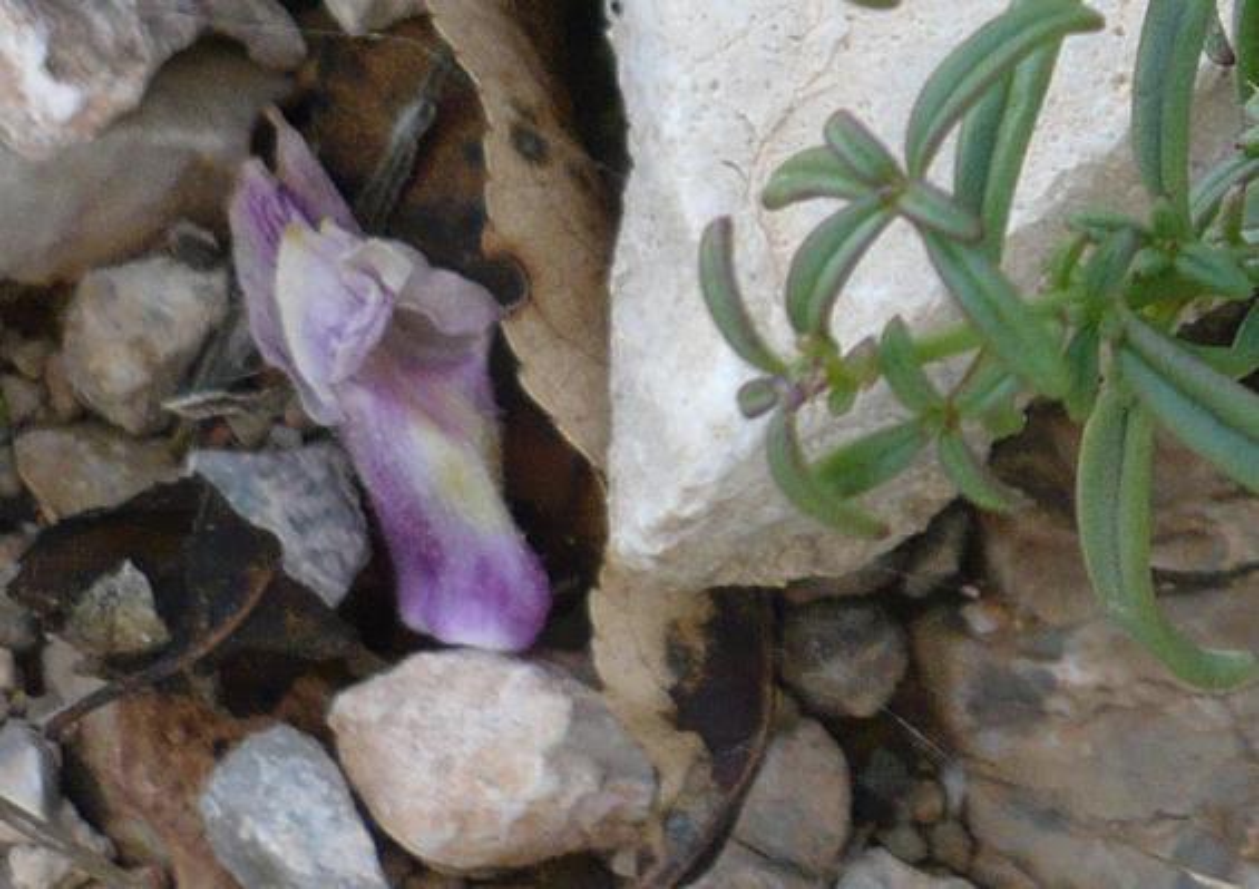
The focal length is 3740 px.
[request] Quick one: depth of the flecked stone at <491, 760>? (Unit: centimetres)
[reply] Approximately 23 centimetres.
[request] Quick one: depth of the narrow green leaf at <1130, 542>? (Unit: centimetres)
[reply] Approximately 19 centimetres.
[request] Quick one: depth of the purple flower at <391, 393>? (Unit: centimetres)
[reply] Approximately 23 centimetres.
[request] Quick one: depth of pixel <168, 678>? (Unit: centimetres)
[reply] Approximately 23 centimetres.
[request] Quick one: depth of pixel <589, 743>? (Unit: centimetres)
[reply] Approximately 23 centimetres.
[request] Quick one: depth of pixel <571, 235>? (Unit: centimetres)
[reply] Approximately 23 centimetres.
